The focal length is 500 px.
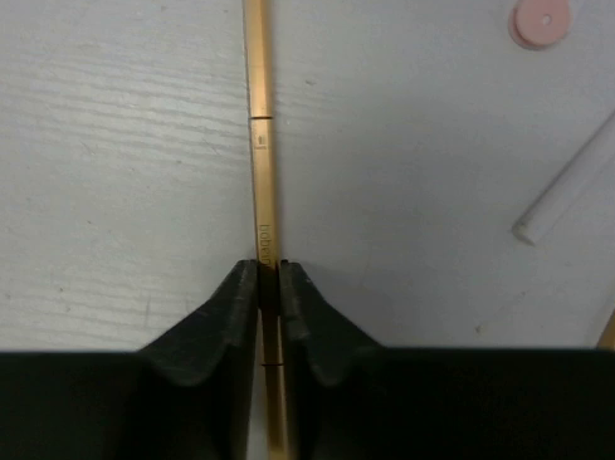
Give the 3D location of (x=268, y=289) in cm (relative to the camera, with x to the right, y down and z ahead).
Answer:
(-1.2, 1.8, 14.8)

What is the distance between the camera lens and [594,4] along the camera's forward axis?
146 mm

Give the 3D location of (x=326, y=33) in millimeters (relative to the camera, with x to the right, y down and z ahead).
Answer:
(6, -58, 144)

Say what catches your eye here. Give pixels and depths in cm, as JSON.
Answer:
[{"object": "table", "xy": [45, 130], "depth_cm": 14.3}, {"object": "white slim stick", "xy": [598, 162], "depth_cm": 15.2}, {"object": "gold stick", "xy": [260, 117], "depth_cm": 14.2}]

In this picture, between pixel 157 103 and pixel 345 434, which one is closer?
pixel 345 434

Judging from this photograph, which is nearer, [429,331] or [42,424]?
[42,424]

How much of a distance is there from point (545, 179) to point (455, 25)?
53mm

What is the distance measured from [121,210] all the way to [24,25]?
0.207 feet

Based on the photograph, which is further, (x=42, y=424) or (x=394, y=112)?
(x=394, y=112)

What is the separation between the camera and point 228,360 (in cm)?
8.1

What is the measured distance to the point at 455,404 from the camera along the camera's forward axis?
0.03 m

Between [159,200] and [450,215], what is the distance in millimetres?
88

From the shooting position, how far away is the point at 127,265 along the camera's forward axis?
0.489ft

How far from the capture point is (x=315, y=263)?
5.97 inches

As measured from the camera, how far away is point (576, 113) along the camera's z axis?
0.15 m

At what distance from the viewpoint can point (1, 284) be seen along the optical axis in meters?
0.15

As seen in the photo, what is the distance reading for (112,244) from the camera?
14.8 cm

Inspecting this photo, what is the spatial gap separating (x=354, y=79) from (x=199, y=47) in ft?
0.15
